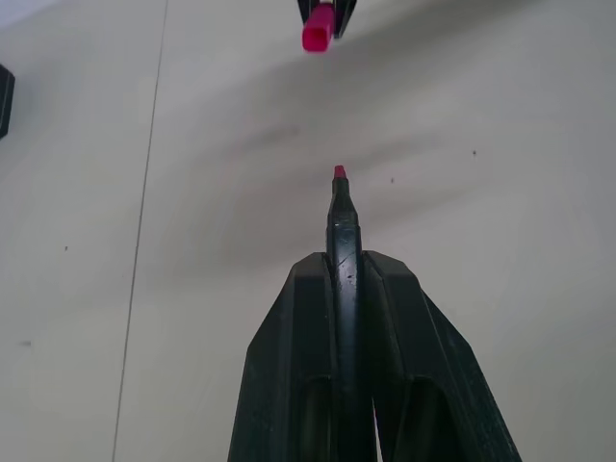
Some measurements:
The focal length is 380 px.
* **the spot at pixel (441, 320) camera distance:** 3 inches
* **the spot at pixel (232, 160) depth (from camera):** 10 inches
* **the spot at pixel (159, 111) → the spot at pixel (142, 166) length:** 2 inches
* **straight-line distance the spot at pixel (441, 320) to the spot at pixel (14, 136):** 20 inches
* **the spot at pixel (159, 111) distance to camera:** 13 inches
